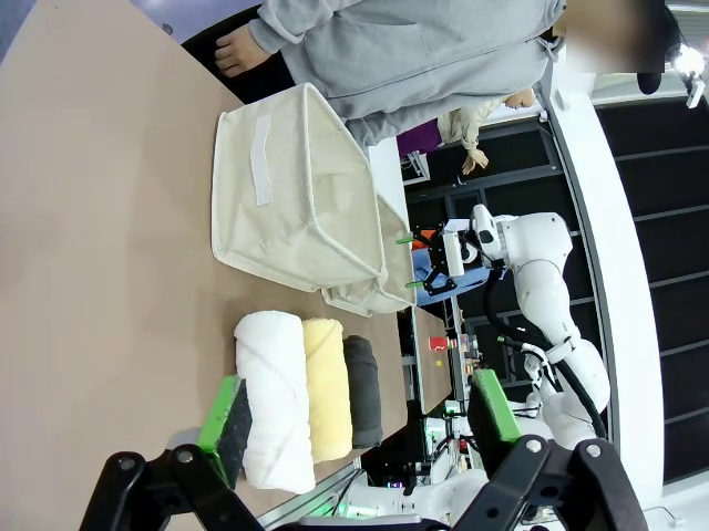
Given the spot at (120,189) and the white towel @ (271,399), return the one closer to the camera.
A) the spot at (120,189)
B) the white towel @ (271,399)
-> A
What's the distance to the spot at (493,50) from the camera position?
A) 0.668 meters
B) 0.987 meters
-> A
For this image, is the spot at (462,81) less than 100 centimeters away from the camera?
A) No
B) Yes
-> B
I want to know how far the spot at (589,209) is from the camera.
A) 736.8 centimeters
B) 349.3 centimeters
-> B
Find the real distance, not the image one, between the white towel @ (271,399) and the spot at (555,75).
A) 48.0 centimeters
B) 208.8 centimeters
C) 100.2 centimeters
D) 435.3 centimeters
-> D
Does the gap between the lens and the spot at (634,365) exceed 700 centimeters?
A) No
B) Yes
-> A
